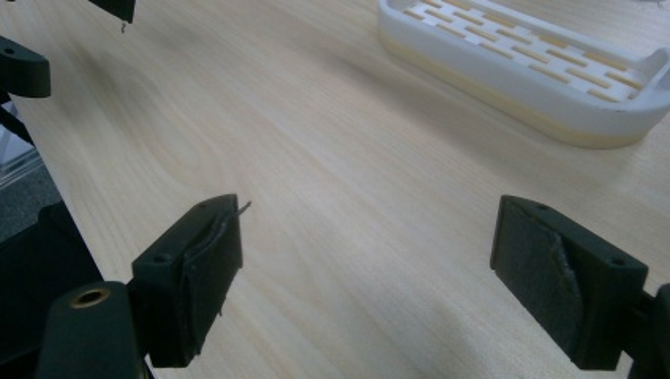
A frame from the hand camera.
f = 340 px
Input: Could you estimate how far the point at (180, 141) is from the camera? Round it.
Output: The point at (180, 141) sits about 0.19 m away.
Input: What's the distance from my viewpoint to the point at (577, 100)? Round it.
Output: I'd estimate 0.15 m.
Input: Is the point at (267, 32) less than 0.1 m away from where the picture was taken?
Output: no
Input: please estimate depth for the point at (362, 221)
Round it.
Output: Approximately 0.15 m.
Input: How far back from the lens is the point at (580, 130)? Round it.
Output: About 0.16 m.
